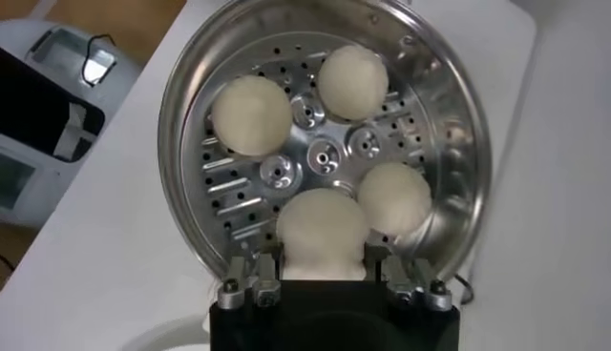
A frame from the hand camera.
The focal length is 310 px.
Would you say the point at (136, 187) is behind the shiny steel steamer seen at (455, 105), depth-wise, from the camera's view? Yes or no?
yes
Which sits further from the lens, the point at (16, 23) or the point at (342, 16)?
the point at (16, 23)
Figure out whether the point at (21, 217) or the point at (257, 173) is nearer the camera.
the point at (257, 173)
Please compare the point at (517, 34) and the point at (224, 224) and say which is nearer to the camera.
the point at (224, 224)
